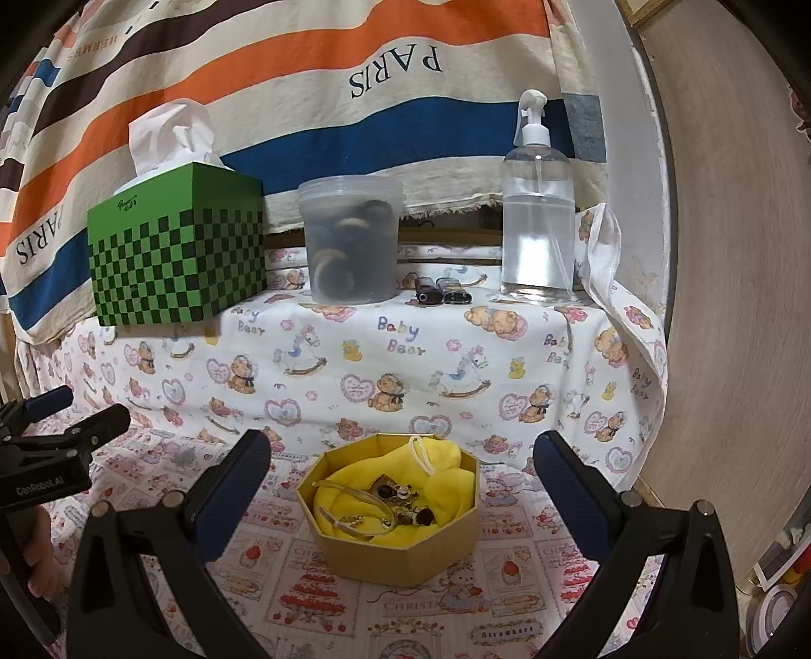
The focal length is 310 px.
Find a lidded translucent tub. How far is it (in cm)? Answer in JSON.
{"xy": [350, 241], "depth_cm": 23.4}
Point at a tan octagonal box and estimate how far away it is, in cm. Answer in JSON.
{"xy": [401, 554], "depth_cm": 13.4}
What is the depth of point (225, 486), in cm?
6.6
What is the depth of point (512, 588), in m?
0.141
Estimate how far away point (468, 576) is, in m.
0.151
